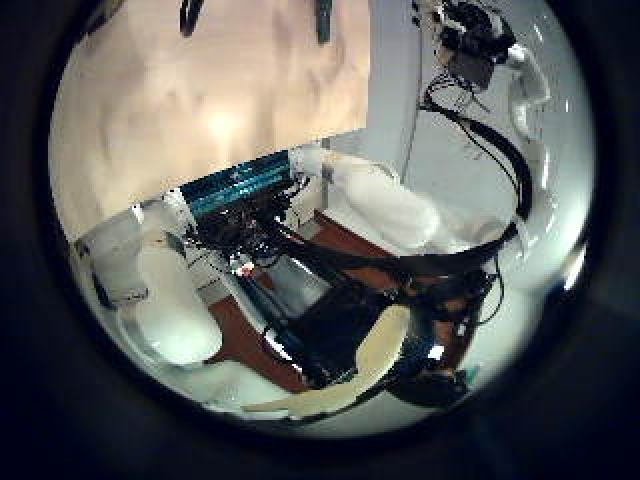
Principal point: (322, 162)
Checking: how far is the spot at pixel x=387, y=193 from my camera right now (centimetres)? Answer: approx. 26.8 centimetres
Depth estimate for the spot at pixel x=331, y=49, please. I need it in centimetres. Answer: approx. 41.6 centimetres
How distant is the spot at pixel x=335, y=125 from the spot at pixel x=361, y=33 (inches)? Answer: approx. 16.8 inches
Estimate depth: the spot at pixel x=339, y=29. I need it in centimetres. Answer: approx. 41.0 centimetres
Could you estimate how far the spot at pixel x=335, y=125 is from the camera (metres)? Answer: approx. 0.540 metres
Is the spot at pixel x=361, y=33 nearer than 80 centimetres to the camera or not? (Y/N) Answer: Y
